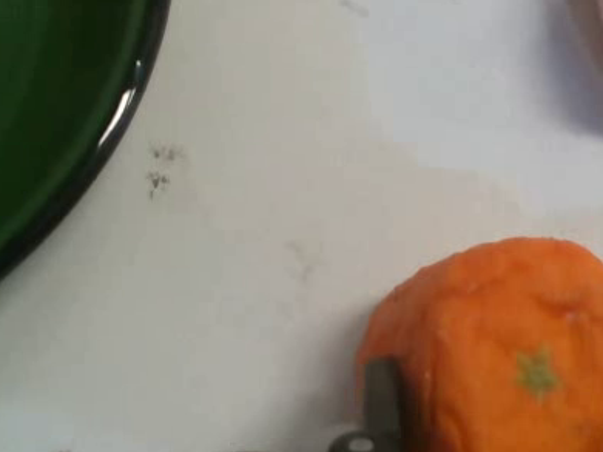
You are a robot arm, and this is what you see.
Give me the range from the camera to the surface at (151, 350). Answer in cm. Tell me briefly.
Maybe 22.5 cm.
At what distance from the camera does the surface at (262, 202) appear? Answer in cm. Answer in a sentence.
The camera is 23.7 cm from the surface at (262, 202).
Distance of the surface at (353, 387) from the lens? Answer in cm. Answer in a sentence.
It's 22.6 cm away.
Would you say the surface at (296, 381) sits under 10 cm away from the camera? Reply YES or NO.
NO
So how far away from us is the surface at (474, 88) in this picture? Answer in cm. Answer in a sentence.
The surface at (474, 88) sits about 25.1 cm away.
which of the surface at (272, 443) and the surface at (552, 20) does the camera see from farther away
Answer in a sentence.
The surface at (552, 20) lies farther out.
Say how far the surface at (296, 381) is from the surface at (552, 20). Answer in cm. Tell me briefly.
~12.4 cm
